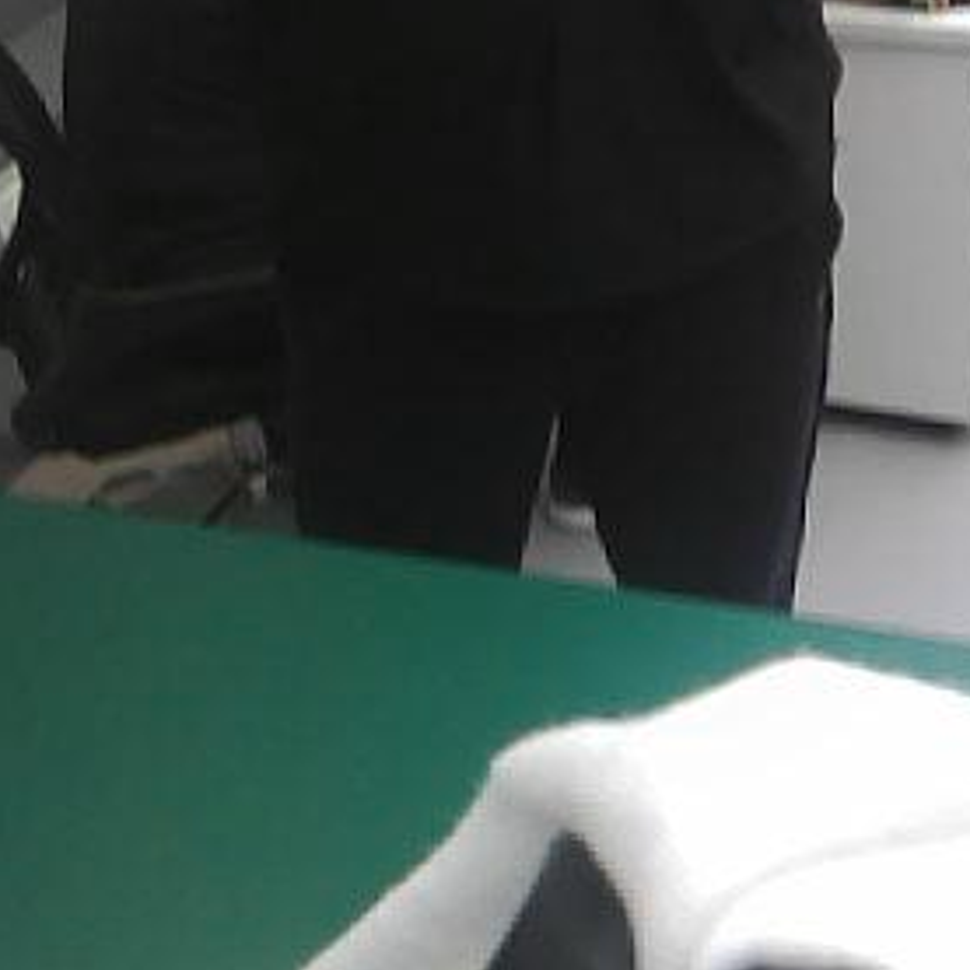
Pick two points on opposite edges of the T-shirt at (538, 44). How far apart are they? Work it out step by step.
Actual size ≈ 34.4 cm
Endpoints: (263, 78), (815, 10)
Size in pixels = √((815 - 263)² + (78 - 10)²) = 556 px
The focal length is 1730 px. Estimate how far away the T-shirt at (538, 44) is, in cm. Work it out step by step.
Distance from the camera = focal length · actual size / size in pixels = 1730 · 34.4 / 556 = 107.0 cm
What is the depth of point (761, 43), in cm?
104.3
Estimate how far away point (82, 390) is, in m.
1.869
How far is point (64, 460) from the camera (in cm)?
255.4
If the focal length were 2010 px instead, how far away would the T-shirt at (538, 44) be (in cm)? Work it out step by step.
Distance from the camera = focal length · actual size / size in pixels = 2010 · 34.4 / 556 = 124.4 cm
